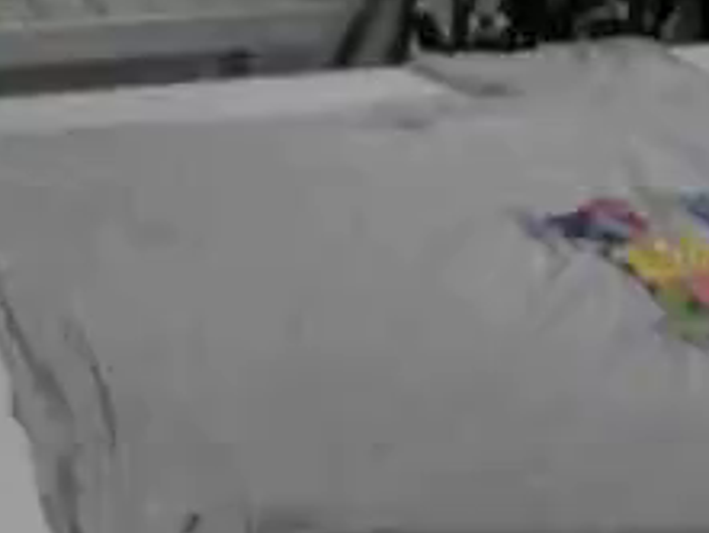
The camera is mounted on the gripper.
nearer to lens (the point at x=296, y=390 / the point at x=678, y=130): the point at x=296, y=390
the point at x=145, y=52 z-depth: 106.7 cm
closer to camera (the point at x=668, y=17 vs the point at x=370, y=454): the point at x=370, y=454
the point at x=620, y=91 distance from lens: 74.4 cm
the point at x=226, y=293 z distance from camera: 45.5 cm
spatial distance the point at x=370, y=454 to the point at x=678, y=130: 39.9 cm
